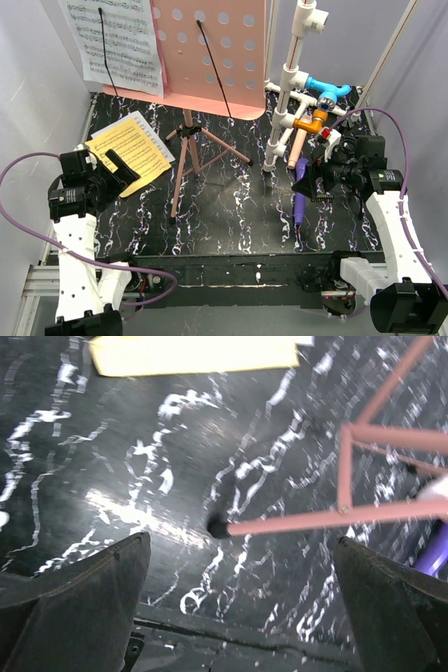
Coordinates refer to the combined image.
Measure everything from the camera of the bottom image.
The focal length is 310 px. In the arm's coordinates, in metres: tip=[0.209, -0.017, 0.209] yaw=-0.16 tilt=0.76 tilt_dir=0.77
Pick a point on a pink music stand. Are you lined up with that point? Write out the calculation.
Pink music stand: pixel (377, 515)
Where the gripper would land if it went straight down: (147, 471)
Offset right in the picture ≈ 0.146 m
Offset up in the picture ≈ -0.023 m
Picture right, in the arm's axes = (cos(yaw), sin(yaw)) = (cos(-0.16), sin(-0.16)) = (0.987, -0.159)
Picture up, in the arm's axes = (-sin(yaw), cos(yaw)) = (0.159, 0.987)
Move = offset right · picture right + offset up · picture up = 0.146 · (0.987, -0.159) + (-0.023) · (0.159, 0.987) = (0.140, -0.046) m
Target = tip + move = (0.209, -0.017) + (0.140, -0.046) = (0.349, -0.063) m
Distance to move = √(0.140² + (-0.046)²) = 0.147 m
Lined up (within 0.02 m)? 0.147 ≥ 0.02, so no
